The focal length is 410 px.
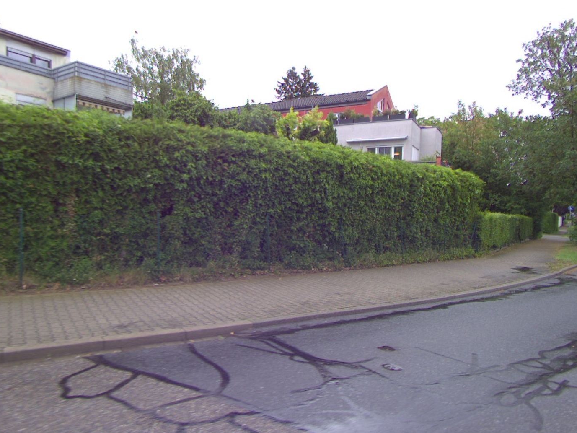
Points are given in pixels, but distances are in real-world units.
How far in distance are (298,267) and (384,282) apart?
81.3 inches

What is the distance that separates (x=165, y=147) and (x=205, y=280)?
8.64 feet

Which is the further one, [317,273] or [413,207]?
[413,207]

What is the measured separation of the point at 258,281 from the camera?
857cm

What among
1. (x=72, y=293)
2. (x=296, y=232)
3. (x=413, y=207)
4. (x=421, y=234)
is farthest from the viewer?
(x=421, y=234)

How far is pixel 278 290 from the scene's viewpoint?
7813 mm

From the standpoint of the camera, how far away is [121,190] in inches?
296

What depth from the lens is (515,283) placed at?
10.9 meters

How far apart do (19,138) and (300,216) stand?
21.0 ft

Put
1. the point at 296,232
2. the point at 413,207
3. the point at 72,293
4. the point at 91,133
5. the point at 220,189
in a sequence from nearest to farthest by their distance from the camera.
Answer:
the point at 72,293 < the point at 91,133 < the point at 220,189 < the point at 296,232 < the point at 413,207

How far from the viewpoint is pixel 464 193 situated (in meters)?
16.1

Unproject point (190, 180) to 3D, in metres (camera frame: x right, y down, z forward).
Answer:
(-2.00, -0.69, 8.22)

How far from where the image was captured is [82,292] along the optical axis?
6.54m

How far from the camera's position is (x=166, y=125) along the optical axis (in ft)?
26.4

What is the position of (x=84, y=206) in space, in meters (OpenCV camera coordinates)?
(-3.73, -0.18, 7.23)

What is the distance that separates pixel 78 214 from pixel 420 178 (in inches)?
414

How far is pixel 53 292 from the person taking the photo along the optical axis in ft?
20.6

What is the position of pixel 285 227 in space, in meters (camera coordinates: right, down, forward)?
(-0.08, 0.27, 10.36)

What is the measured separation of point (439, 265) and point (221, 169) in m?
7.49

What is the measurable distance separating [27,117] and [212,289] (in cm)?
421

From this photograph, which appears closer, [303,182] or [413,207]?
[303,182]

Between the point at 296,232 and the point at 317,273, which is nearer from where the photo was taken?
the point at 317,273

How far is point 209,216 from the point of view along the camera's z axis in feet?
29.0
